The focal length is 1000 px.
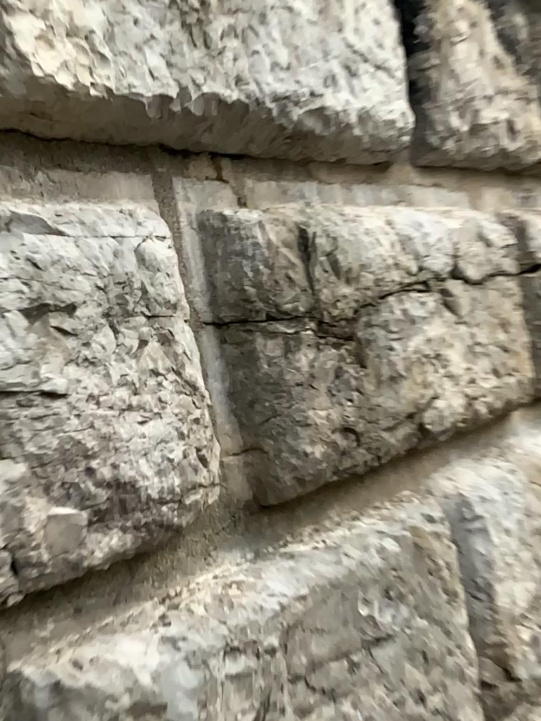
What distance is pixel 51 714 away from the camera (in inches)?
34.6

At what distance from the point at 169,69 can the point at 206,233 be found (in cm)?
19

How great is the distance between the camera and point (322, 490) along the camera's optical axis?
1.34 metres

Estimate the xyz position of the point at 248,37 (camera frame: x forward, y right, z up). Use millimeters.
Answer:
(1190, -26, 383)

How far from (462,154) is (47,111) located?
87 cm

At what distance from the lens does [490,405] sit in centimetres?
163

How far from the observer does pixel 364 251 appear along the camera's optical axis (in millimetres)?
1320

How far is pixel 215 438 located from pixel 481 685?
70 centimetres

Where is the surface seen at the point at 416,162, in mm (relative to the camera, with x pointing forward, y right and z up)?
(1620, 237, 321)

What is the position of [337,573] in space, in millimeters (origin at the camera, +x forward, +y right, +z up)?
(1169, 78, -252)

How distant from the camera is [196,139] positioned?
118 centimetres

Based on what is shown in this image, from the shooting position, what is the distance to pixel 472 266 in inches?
62.3

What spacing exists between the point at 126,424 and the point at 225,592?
0.25 m

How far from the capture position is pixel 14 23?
0.94m

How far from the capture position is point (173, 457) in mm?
985

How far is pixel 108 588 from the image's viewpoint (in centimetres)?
103
